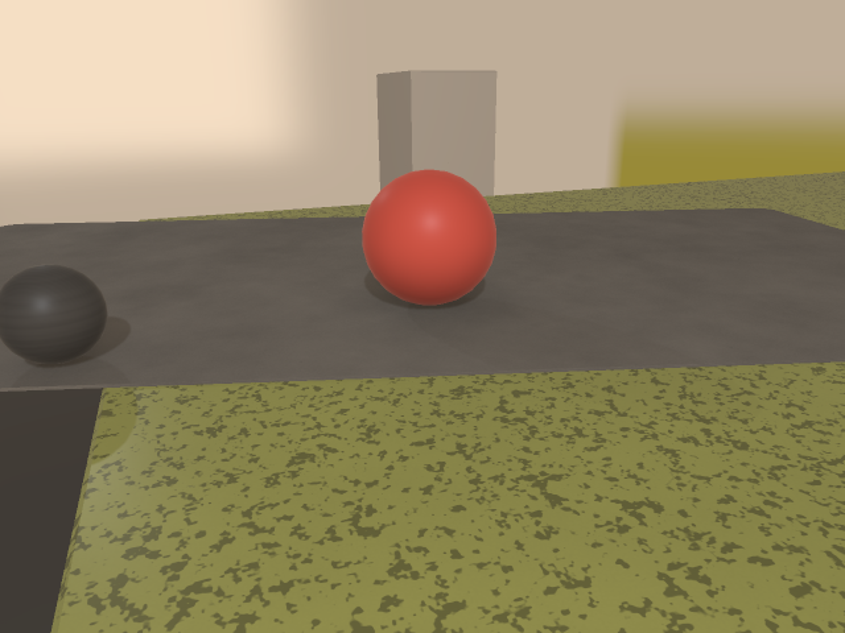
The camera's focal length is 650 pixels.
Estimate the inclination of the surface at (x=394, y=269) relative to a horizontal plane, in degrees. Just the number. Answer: 75
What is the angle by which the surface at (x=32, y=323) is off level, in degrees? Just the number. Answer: 82
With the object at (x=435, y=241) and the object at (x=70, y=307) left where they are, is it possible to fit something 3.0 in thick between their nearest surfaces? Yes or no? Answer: yes
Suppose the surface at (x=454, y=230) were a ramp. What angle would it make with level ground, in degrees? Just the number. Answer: 74
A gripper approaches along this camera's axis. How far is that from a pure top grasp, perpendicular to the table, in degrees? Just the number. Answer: 71
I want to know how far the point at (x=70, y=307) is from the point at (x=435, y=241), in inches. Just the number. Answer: 5.9
